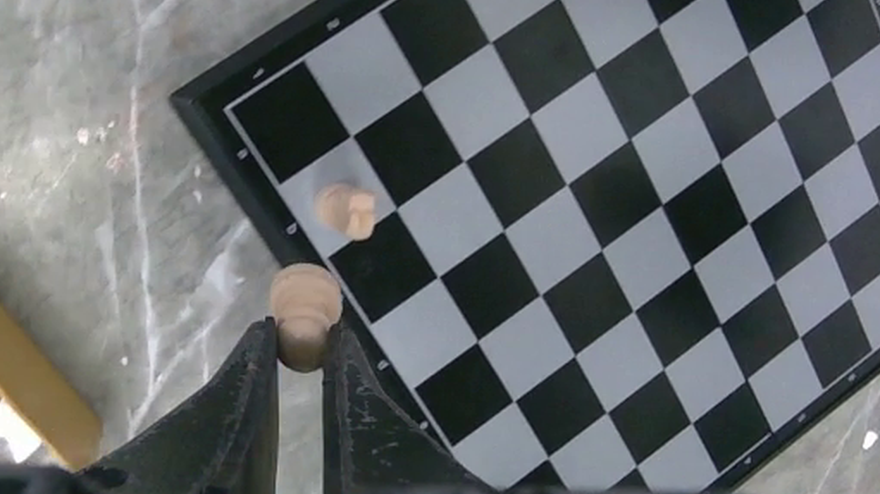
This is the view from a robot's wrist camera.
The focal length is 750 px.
**Question:** Let me check the distance from the light tan pawn at (302, 286) to the board at (607, 80). Give it in millimeters. Digits only.
**Answer:** 185

**Question:** Which one is farther, camera-wise: the board at (607, 80) or the light tan pawn at (302, 286)?
**Answer:** board

**Question:** Measure the width of the light tan pawn at (302, 286) from the image. Give it in millimeters. Digits only.
**Answer:** 14

